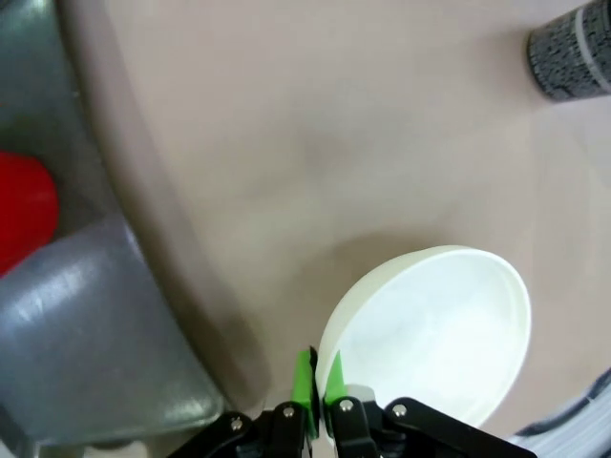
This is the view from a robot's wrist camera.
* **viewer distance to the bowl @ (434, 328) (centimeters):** 15.7
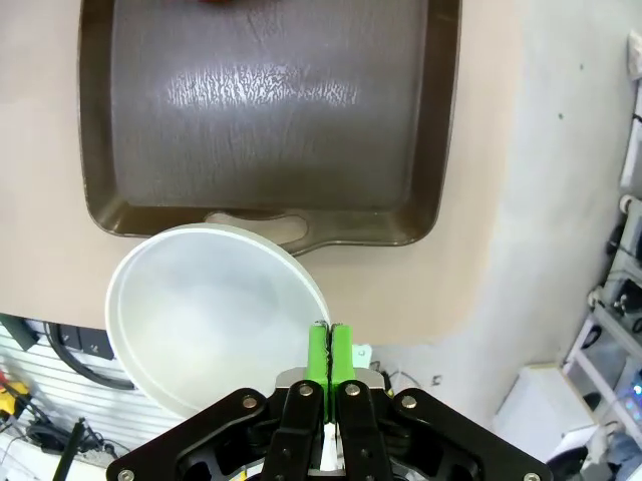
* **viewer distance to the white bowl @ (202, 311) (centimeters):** 18.5
